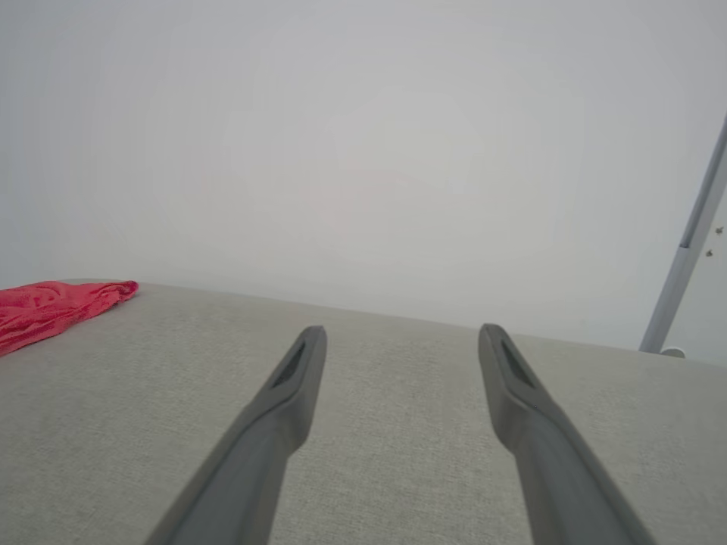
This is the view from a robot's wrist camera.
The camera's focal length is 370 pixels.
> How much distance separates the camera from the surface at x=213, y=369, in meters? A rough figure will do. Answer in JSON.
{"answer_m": 0.38}
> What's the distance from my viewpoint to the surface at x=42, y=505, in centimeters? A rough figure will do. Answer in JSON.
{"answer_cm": 26}
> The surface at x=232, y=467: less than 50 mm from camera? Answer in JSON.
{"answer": false}
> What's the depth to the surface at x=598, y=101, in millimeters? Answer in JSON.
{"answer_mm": 473}
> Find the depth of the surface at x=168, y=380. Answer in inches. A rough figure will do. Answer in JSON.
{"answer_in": 14}
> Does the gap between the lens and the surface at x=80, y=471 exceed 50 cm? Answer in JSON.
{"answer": false}
